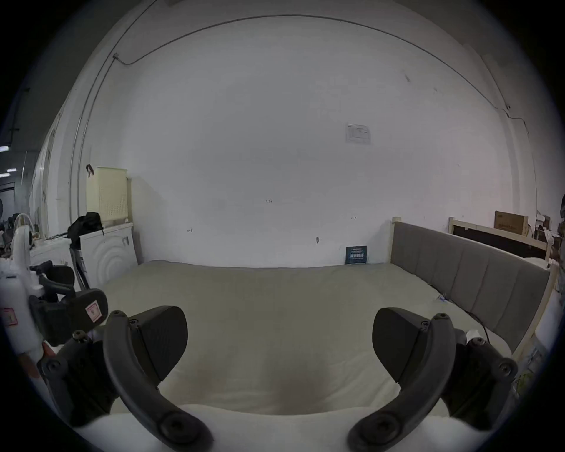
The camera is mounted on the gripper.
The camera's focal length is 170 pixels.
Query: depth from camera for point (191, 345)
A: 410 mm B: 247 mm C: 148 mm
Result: A: 410 mm
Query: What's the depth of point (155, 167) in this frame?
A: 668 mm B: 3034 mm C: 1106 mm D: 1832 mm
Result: C: 1106 mm
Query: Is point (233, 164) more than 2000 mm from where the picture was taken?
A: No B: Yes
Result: A: No
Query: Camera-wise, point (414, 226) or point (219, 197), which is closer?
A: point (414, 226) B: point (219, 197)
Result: A: point (414, 226)
